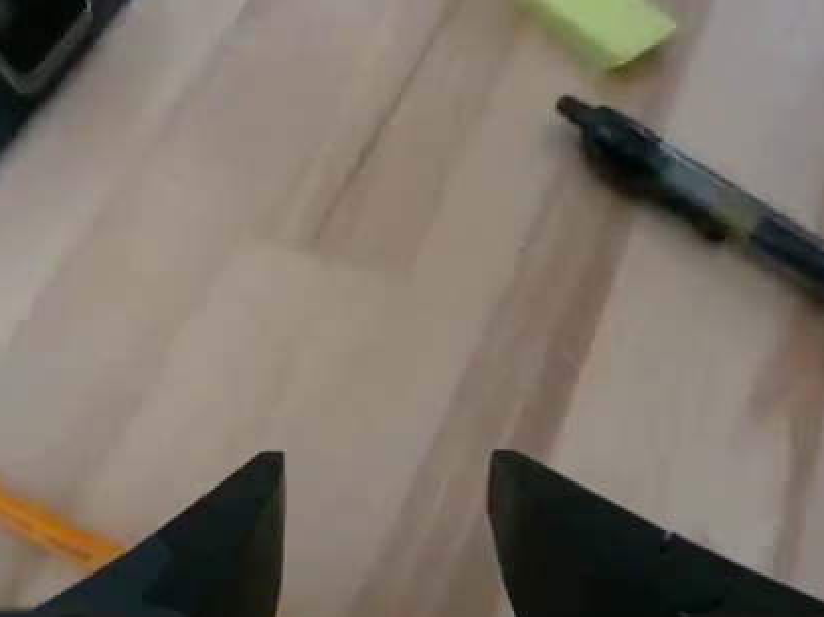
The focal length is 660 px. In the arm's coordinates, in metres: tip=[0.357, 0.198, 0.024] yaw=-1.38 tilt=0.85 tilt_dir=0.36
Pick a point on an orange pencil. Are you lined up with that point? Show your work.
Orange pencil: pixel (37, 526)
Spot straight below the gripper: (403, 523)
Gap right in the picture ≈ -0.084 m
Gap up in the picture ≈ 0.002 m
Picture right, in the arm's axes = (cos(yaw), sin(yaw)) = (cos(-1.38), sin(-1.38)) = (0.190, -0.982)
Picture up, in the arm's axes = (-sin(yaw), cos(yaw)) = (0.982, 0.190)
Move = gap right × picture right + gap up × picture up = -0.084 × (0.190, -0.982) + 0.002 × (0.982, 0.190) = (-0.014, 0.083) m
New position = tip + move = (0.357, 0.198) + (-0.014, 0.083) = (0.343, 0.281) m
Length of the move = √((-0.014)² + 0.083²) = 0.084 m
Lined up (within 0.02 m)? 0.084 ≥ 0.02, so no
